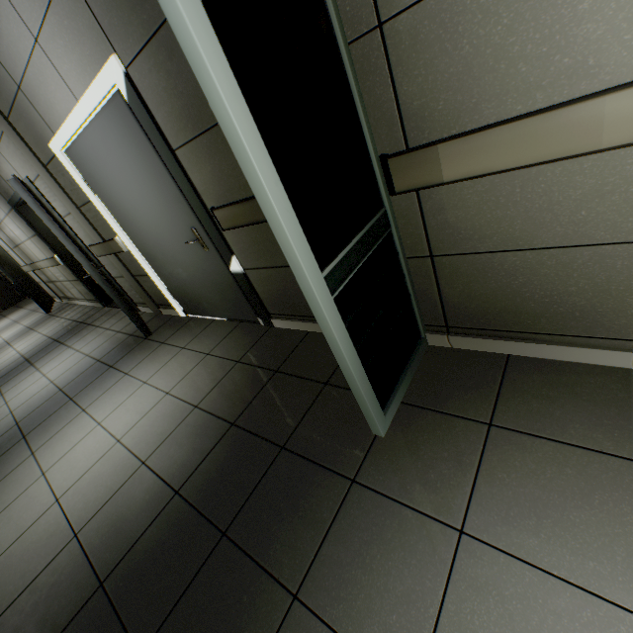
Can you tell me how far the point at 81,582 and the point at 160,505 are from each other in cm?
48

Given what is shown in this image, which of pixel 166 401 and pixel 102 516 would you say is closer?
pixel 102 516

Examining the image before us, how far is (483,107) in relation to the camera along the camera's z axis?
1.15 m

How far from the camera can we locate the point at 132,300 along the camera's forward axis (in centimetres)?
501

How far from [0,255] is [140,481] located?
29.3ft

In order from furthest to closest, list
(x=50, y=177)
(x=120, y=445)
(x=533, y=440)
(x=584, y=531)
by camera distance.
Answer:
(x=50, y=177)
(x=120, y=445)
(x=533, y=440)
(x=584, y=531)

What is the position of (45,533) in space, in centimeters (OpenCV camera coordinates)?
(-178, 142, 207)

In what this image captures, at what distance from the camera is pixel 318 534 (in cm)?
142

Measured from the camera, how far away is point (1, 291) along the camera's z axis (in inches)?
471

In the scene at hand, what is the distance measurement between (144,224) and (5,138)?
2272mm

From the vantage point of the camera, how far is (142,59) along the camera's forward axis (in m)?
1.85

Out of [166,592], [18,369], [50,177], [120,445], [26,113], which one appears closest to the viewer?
[166,592]

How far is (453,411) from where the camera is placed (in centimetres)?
163

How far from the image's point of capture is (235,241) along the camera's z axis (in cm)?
252

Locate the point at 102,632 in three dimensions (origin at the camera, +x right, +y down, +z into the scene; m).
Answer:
(-0.98, 1.44, 1.45)

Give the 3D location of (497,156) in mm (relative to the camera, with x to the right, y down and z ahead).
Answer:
(678, -600, 1189)

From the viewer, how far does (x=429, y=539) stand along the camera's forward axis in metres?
1.24

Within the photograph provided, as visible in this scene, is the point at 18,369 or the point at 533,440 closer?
the point at 533,440

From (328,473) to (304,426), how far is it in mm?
360

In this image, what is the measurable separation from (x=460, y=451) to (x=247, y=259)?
6.53 feet

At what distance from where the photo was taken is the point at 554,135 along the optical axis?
1065 millimetres

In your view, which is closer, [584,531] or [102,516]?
[584,531]

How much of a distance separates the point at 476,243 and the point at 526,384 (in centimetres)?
76
